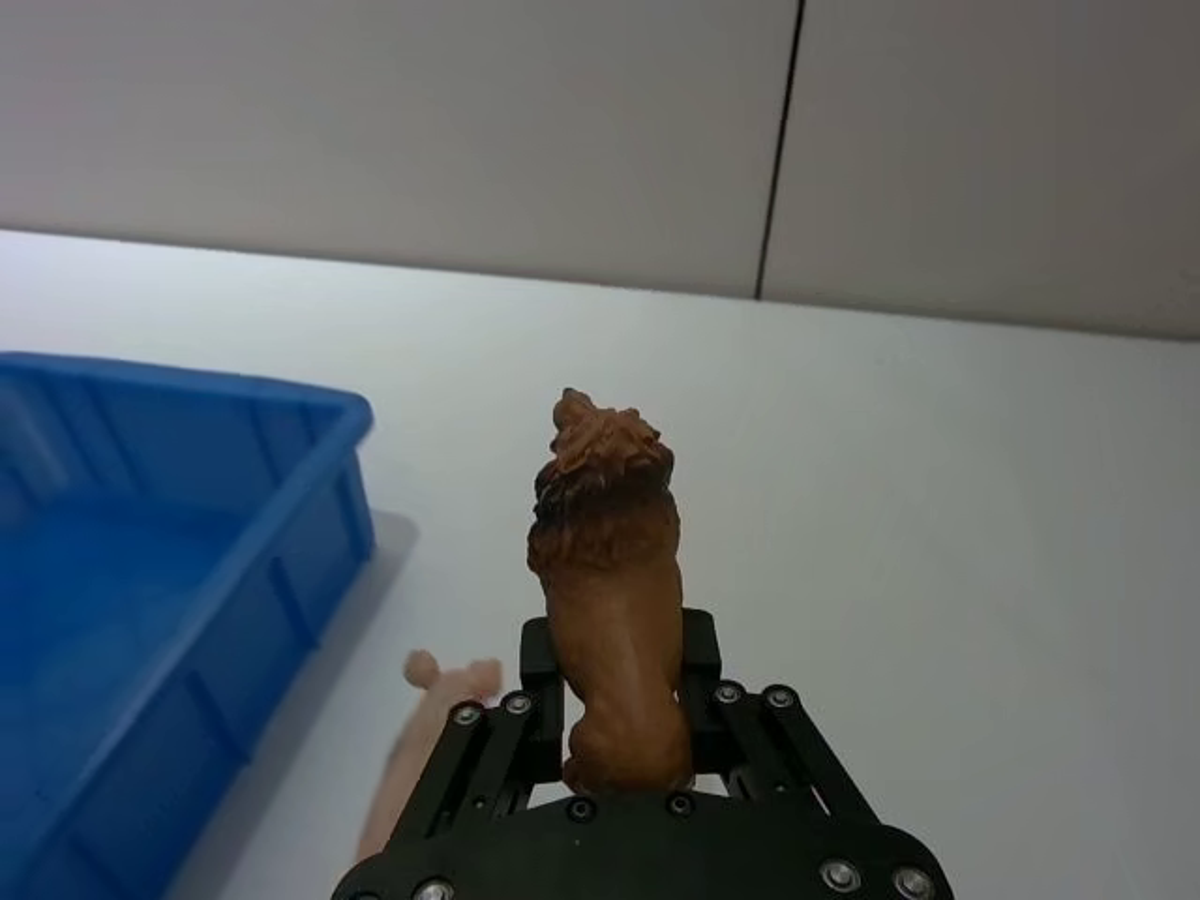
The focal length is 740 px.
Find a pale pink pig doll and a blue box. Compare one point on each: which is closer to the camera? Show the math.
Pale pink pig doll: at (477, 683), depth ≈ 22.9 cm
Blue box: at (184, 520), depth ≈ 33.3 cm
Depths: 22.9 < 33.3
Closer: pale pink pig doll
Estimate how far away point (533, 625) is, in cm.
16.2
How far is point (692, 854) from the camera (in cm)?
10.2
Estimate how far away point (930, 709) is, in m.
0.273
